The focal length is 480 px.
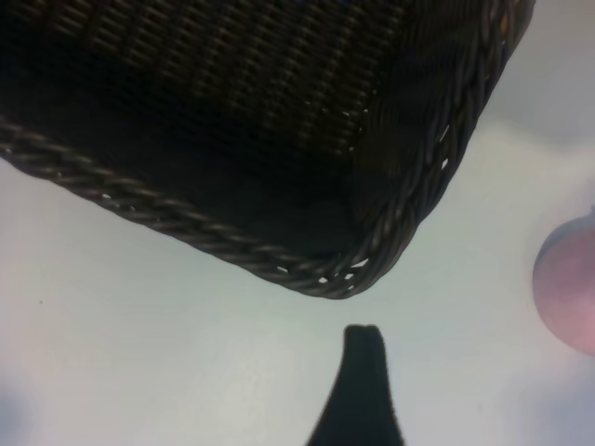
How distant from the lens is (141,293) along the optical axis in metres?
0.23

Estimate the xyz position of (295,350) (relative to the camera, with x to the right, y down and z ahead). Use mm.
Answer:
(-3, 66, 228)

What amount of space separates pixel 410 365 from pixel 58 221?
18.5 centimetres

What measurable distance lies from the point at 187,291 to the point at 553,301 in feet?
0.55

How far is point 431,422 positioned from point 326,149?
0.14 meters

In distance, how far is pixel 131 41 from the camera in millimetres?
233

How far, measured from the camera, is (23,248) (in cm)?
24.0

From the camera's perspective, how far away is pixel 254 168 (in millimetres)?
225

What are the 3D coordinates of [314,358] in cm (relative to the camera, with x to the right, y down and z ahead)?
(0.7, 6.9, 22.7)

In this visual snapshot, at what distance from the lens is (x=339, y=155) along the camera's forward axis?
22.5cm

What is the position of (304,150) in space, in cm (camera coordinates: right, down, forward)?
(0.2, -3.0, 22.7)

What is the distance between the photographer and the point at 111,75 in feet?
0.76

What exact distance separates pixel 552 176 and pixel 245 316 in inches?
6.22

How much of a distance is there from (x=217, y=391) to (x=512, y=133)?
0.610 feet

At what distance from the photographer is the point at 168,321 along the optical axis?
9.18 inches

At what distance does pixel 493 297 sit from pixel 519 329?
1.8cm

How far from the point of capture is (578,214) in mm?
221

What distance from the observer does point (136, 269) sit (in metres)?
0.23
